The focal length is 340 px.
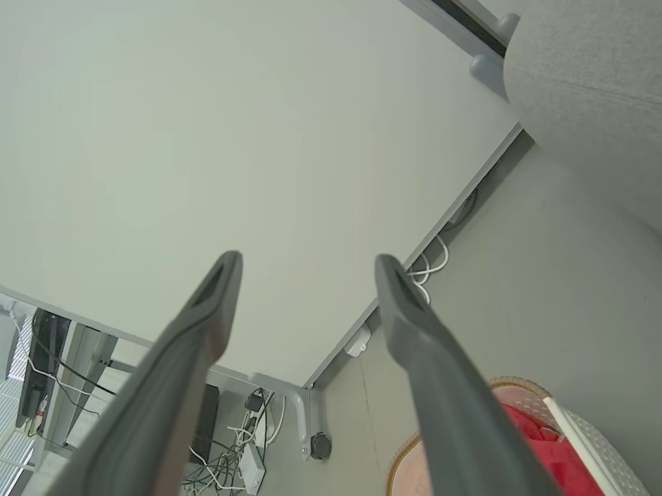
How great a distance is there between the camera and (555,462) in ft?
1.124

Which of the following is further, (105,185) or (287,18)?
(105,185)

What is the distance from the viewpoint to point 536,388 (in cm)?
38.1

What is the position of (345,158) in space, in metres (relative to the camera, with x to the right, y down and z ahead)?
(0.029, -0.186, 0.705)

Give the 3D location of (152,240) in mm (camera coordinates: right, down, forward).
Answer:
(-409, -17, 747)

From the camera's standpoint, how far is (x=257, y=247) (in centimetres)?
78.7

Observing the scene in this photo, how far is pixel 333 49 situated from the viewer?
1.973 ft

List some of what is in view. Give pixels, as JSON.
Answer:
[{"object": "basket", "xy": [590, 430]}]

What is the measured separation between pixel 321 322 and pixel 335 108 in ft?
1.803

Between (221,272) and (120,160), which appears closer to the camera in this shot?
(221,272)

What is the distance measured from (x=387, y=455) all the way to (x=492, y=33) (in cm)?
87.6

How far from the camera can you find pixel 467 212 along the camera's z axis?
2.792ft

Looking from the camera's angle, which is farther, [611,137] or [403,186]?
[403,186]

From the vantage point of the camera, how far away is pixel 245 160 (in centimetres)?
68.2

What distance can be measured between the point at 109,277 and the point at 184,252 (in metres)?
0.203

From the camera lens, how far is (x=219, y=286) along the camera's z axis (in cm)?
8.9

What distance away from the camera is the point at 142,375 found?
0.212 feet

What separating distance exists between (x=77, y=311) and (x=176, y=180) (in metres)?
0.469
